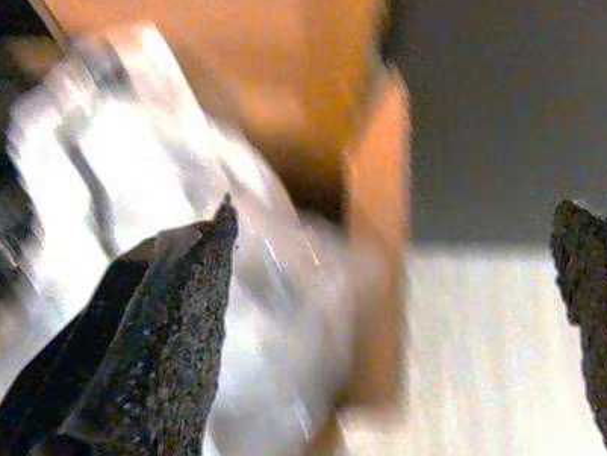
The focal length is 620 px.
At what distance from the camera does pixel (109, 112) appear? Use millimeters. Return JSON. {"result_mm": 273}
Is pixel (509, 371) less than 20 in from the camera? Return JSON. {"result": false}
